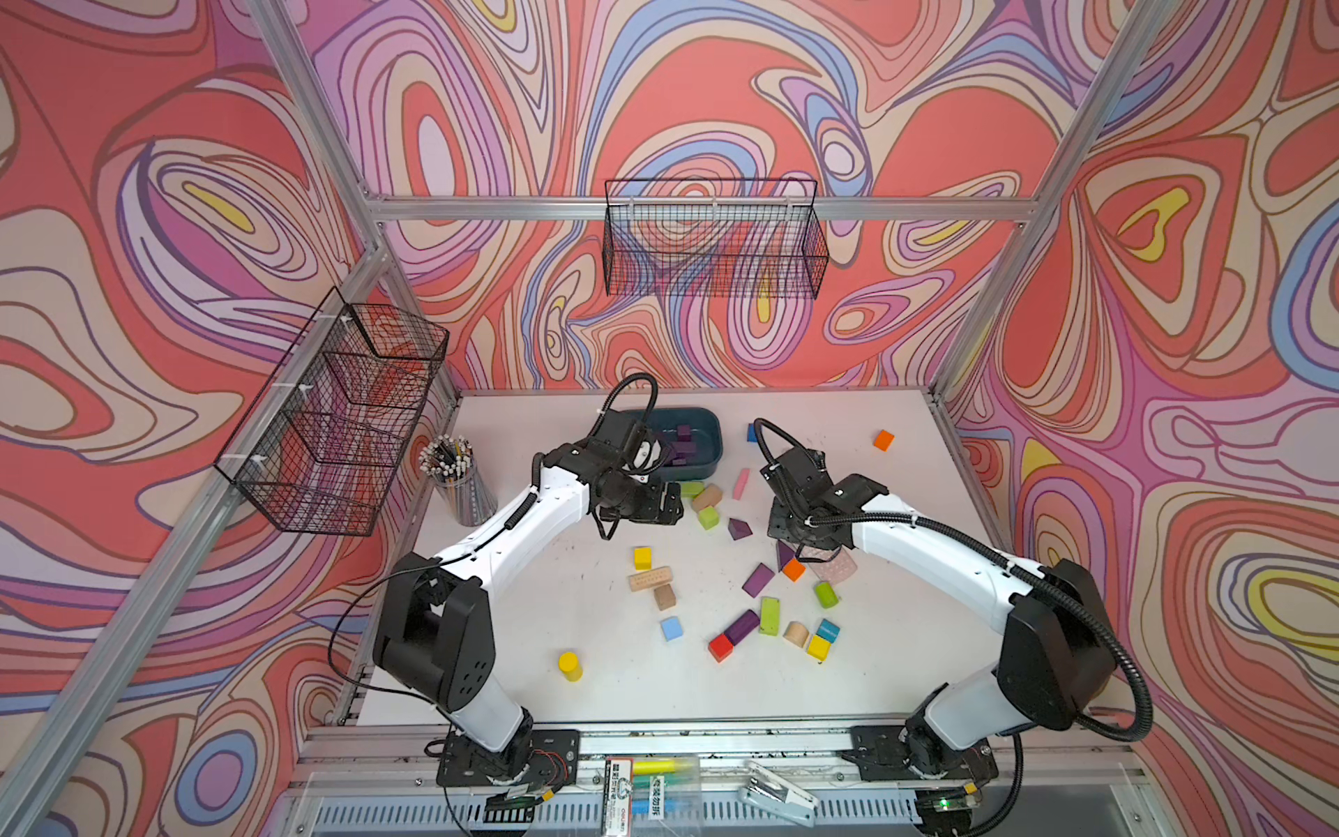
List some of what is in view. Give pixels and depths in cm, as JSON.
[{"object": "purple long brick", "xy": [748, 620], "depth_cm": 86.1}, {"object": "purple brick", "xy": [761, 576], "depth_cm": 92.6}, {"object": "purple triangular prism", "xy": [738, 529], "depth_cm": 96.5}, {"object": "natural wood small block", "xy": [665, 597], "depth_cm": 88.4}, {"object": "natural wood cylinder", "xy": [796, 632], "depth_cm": 86.1}, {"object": "green cylinder near calculator", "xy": [824, 591], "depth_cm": 89.2}]
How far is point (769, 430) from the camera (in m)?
0.758
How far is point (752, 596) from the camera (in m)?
0.908
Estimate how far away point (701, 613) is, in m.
0.891
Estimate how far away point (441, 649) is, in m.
0.442
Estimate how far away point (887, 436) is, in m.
1.115
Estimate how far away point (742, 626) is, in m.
0.853
